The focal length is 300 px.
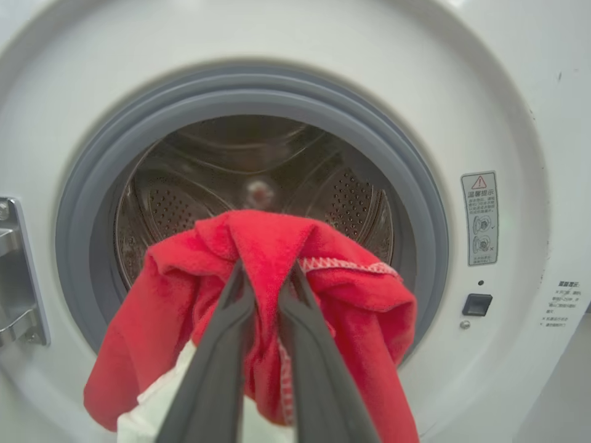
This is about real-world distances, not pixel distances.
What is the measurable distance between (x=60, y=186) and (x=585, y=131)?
1.230 ft

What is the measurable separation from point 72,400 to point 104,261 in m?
0.150

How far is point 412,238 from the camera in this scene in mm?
253

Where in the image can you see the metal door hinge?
[5,270]

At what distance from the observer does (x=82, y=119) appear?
186mm

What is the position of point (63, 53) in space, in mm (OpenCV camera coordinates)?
(-147, -108, 169)

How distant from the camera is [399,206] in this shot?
251mm

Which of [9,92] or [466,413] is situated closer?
[9,92]

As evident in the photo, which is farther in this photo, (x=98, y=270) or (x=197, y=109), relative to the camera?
(x=98, y=270)

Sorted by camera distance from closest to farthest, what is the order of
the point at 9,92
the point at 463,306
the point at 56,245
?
the point at 9,92
the point at 56,245
the point at 463,306

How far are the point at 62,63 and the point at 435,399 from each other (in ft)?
1.405

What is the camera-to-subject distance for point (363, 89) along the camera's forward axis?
0.664 ft

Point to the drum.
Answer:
[253,166]

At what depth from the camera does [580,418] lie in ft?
2.451

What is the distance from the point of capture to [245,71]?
18.8cm

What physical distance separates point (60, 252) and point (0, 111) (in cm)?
11.0

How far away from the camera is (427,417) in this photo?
1.027 ft

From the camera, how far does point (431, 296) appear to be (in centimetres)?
26.9

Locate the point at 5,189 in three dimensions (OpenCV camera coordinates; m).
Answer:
(-0.216, -0.024, 0.196)
